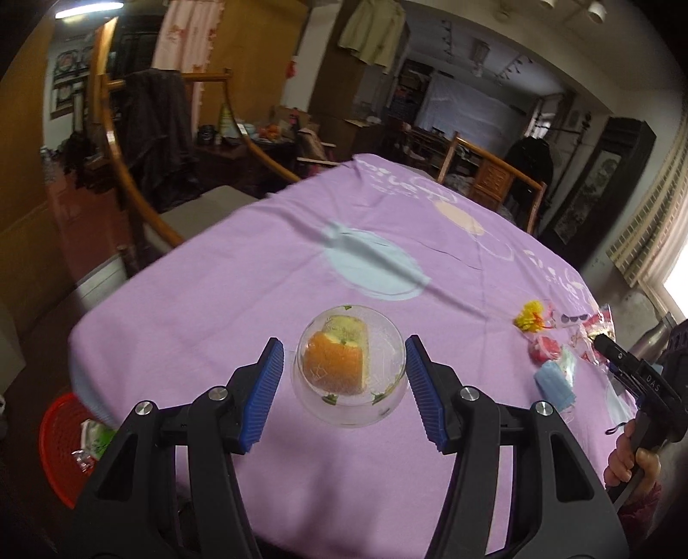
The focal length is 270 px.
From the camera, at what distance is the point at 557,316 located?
42.6cm

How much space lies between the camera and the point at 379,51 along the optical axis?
5.366ft

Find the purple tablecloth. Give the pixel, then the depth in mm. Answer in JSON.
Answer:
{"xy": [267, 301], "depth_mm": 241}

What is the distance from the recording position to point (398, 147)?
3.227 meters

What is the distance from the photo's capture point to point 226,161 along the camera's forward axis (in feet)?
4.622

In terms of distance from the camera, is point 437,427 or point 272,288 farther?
point 272,288

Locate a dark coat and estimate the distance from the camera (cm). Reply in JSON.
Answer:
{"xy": [151, 129], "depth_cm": 49.4}

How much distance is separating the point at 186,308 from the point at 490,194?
1.395 metres

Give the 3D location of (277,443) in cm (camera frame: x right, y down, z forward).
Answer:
(-4.7, 11.5, 15.4)

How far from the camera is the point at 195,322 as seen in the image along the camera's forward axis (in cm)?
19.2

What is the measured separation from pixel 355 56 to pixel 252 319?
2.462 meters

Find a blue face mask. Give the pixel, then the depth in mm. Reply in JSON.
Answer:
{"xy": [555, 381], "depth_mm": 239}

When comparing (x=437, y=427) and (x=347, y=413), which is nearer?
(x=437, y=427)

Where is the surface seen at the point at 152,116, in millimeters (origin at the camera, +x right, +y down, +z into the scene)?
(-523, -439, 479)

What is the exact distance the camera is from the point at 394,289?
322 millimetres

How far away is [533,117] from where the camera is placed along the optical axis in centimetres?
307.0

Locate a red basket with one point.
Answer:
[60, 447]

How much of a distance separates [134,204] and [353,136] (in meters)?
2.088

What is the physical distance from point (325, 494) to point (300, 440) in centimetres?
4.5

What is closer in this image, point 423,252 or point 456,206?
point 423,252

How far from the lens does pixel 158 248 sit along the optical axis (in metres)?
0.581

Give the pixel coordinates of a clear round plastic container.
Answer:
(349, 366)
